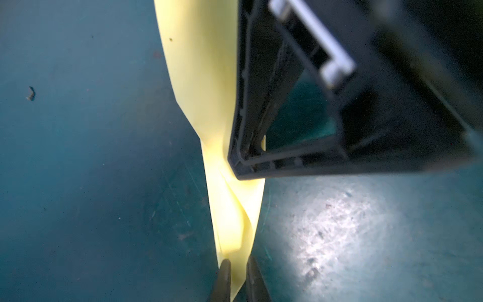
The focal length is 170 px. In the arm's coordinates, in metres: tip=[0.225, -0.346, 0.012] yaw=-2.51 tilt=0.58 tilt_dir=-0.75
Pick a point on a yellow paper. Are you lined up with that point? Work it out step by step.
Yellow paper: pixel (212, 88)
Spot straight below the gripper: (238, 252)
Error right in the picture ≈ -0.016 m
Error up in the picture ≈ 0.091 m
Picture right, in the arm's axes = (cos(yaw), sin(yaw)) = (cos(-2.51), sin(-2.51)) = (-0.807, -0.590)
Picture up, in the arm's axes = (-sin(yaw), cos(yaw)) = (0.590, -0.807)
Move = error right · picture right + error up · picture up = -0.016 · (-0.807, -0.590) + 0.091 · (0.590, -0.807) = (0.067, -0.064) m
New position = tip + move = (0.225, -0.346) + (0.067, -0.064) = (0.292, -0.410) m
Distance to move = √(0.067² + (-0.064)²) = 0.093 m
Lined up (within 0.02 m)? 0.093 ≥ 0.02, so no
